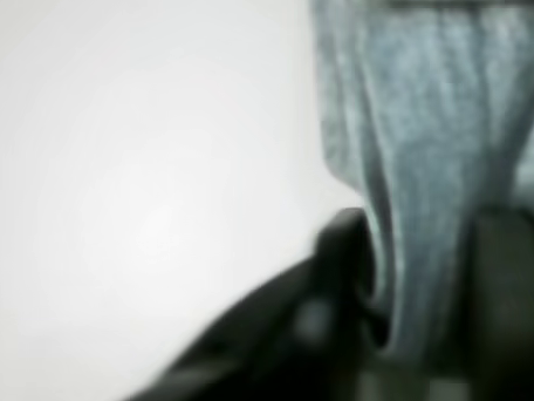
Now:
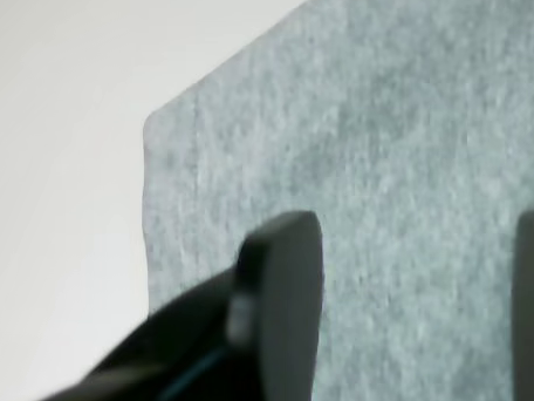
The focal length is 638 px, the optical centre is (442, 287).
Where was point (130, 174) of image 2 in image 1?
out of view
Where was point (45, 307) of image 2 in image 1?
out of view
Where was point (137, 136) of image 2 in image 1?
out of view
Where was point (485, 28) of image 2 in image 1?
out of view
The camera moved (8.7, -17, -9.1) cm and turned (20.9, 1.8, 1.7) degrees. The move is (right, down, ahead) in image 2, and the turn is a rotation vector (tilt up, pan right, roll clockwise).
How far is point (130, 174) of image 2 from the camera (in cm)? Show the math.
Match in image 1: out of view, so can't triangulate
Depth by eye ~ 21.0 cm
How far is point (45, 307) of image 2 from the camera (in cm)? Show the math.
Match in image 1: out of view, so can't triangulate
Depth by eye ~ 20.5 cm
